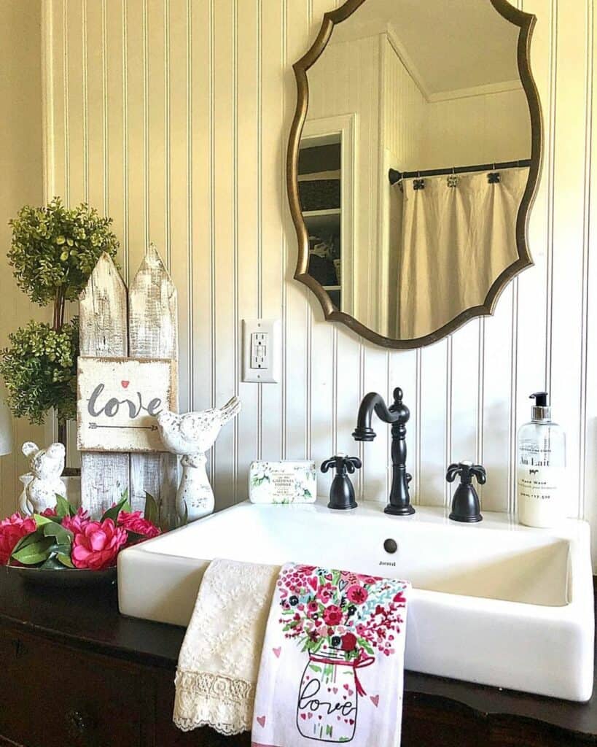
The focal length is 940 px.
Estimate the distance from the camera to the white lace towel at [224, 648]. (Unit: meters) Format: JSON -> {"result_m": 1.19}
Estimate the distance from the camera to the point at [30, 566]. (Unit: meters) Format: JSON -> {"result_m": 1.42}
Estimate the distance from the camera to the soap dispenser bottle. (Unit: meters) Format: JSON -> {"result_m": 1.48}
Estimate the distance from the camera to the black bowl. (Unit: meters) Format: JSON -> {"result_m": 1.41}
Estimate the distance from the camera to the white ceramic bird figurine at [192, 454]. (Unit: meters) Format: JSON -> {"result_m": 1.62}
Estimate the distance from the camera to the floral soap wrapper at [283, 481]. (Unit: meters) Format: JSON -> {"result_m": 1.64}
